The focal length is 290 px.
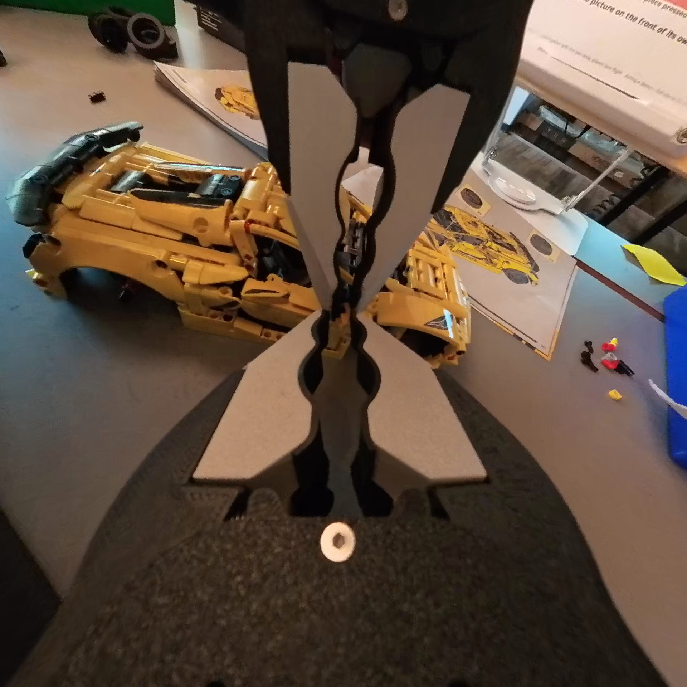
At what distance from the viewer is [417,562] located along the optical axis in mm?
47

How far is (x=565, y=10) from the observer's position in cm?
26.4

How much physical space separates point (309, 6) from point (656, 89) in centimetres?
34.4

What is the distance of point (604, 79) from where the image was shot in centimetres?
26.2

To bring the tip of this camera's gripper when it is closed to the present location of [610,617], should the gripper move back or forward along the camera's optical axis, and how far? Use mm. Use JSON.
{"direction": "back", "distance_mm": 108}

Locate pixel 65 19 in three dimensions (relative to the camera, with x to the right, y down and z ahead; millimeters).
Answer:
(-349, -406, 362)

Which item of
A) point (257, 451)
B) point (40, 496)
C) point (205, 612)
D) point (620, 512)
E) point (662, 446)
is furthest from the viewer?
point (662, 446)

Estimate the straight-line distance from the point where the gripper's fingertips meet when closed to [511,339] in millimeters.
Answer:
181

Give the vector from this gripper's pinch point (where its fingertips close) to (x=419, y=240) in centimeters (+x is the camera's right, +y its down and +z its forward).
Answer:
(6.0, -6.5, 7.2)

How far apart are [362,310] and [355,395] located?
60 millimetres

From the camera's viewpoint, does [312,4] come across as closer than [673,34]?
Yes

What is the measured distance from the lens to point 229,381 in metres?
0.090

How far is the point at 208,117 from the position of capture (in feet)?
1.059

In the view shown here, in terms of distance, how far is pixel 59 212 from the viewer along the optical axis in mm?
145

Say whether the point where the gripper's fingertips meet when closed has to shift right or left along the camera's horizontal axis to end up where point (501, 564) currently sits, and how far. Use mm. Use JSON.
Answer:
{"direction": "right", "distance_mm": 26}

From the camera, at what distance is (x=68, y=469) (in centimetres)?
12.8

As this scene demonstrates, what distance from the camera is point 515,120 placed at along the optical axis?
302.7cm

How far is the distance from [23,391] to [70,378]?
0.018 metres

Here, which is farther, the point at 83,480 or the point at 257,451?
the point at 83,480

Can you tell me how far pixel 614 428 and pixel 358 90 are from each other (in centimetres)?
28.9

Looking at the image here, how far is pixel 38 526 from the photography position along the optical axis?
116 millimetres

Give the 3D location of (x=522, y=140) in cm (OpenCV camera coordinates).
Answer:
(189.8, -215.2, 305.5)

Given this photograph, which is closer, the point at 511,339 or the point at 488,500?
the point at 488,500

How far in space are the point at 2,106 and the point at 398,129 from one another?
363mm

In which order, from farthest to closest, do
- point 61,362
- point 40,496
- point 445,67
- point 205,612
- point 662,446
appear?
point 662,446 → point 61,362 → point 40,496 → point 445,67 → point 205,612

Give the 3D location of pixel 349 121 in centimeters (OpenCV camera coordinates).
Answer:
(0.2, -8.1, 10.4)

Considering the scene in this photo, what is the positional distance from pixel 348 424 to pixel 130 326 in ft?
0.468
